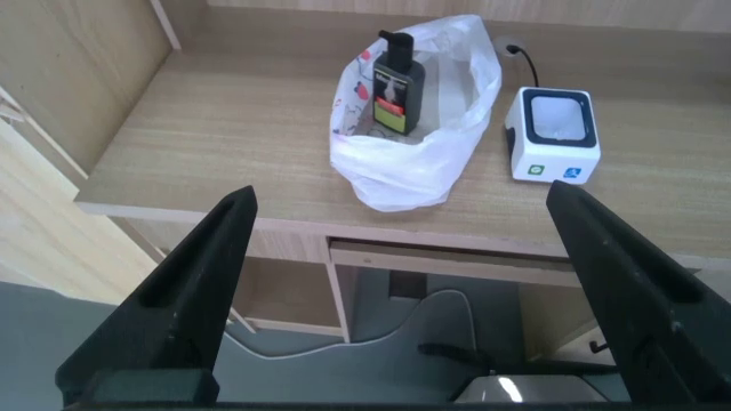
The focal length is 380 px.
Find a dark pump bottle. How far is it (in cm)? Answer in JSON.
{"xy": [400, 73], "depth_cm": 45.5}
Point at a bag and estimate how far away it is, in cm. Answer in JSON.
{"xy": [402, 170], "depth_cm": 40.7}
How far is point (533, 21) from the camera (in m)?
0.688
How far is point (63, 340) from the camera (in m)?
1.110
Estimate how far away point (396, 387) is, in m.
0.997
